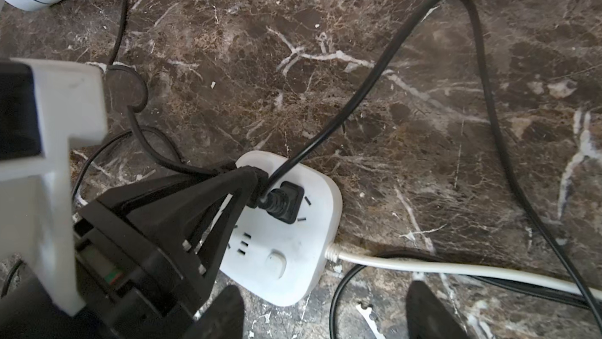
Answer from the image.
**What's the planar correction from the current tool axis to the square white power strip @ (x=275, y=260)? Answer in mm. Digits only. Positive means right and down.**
-37, 84

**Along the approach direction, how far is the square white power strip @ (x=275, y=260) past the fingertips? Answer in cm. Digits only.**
9.0

